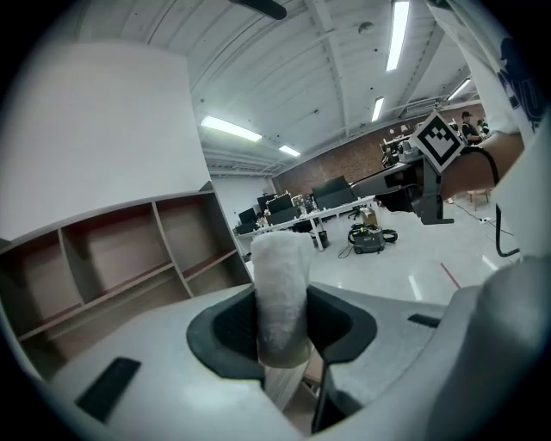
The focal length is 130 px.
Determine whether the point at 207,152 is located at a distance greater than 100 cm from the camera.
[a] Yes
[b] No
[a]
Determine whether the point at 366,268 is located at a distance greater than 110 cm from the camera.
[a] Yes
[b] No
[a]
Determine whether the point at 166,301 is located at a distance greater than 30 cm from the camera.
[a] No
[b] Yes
[b]
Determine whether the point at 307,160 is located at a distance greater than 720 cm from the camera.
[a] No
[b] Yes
[a]
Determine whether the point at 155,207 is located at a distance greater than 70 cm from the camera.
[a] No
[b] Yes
[a]
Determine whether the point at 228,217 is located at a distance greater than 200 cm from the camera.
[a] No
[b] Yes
[b]
